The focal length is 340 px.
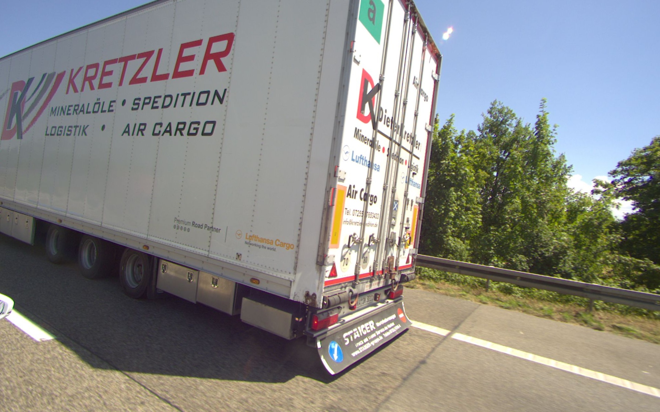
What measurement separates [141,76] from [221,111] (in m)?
1.78

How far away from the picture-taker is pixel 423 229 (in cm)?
251

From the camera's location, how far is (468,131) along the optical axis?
11.6 feet

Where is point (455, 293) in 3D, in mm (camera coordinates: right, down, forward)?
(2866, 1751, 7848)

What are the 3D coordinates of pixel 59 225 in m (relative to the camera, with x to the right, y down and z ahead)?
(-4.61, 0.16, 5.74)

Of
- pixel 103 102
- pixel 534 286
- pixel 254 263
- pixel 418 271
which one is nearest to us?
pixel 418 271

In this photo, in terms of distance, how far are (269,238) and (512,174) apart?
12.4 metres

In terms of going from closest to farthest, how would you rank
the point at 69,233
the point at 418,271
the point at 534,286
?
the point at 418,271 → the point at 69,233 → the point at 534,286

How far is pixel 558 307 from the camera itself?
7.53 metres

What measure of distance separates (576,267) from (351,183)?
10385mm

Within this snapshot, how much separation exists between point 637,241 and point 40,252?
64.1 ft

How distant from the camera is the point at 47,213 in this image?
19.6ft

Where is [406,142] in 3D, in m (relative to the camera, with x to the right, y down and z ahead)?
(0.58, -0.54, 2.63)

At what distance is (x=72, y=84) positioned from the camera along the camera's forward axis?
572 cm

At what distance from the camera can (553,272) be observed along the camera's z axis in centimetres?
1001

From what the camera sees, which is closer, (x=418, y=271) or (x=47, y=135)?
(x=418, y=271)

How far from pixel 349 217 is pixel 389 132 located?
29.4 inches

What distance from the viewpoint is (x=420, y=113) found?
2575mm

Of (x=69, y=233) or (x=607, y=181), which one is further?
(x=607, y=181)

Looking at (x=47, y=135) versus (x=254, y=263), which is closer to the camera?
(x=254, y=263)

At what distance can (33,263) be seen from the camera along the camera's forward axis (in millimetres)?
5894

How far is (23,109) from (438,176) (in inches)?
329

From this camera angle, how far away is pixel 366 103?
2.82 metres
